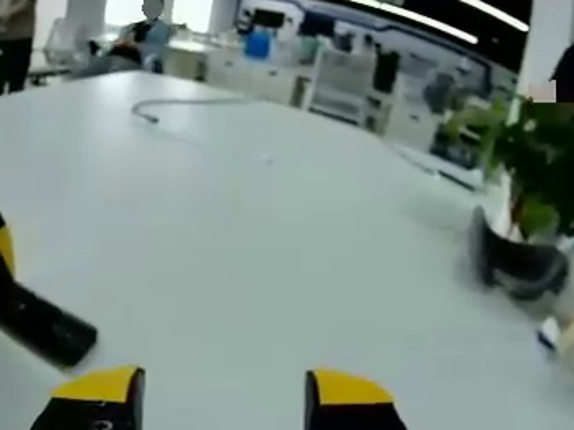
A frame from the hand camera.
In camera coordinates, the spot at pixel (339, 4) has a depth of 4.846 m.
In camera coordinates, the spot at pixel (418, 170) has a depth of 0.852 m.
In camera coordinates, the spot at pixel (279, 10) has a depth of 4.900 m.
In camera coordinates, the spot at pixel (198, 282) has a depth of 0.303 m.
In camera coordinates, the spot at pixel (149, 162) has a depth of 0.496 m.
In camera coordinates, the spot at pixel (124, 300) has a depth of 0.256 m.
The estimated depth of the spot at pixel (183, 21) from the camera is 4.798 m.
